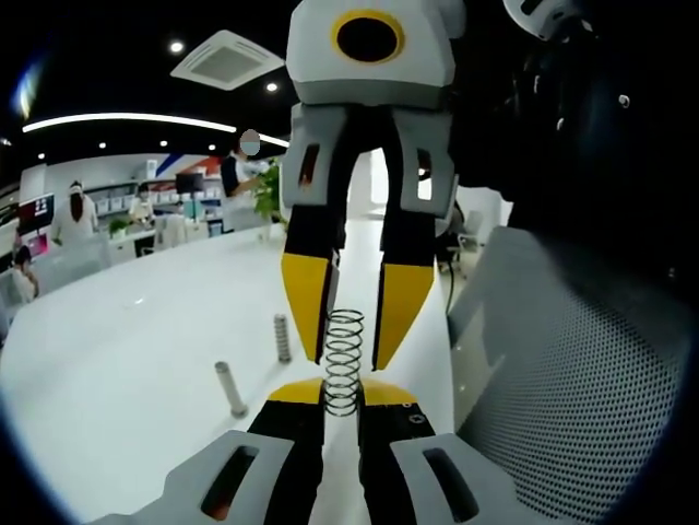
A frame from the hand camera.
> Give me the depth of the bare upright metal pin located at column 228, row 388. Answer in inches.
Depth: 5.8 in.
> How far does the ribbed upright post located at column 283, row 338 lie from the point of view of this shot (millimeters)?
It's roughly 232 mm from the lens.
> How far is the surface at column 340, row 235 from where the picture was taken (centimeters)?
Roughly 10.2 cm.
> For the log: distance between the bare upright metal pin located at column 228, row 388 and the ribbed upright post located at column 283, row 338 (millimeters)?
Straight line: 91 mm.
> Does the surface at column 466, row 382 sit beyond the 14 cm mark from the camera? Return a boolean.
true
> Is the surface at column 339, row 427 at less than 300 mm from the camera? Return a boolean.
true
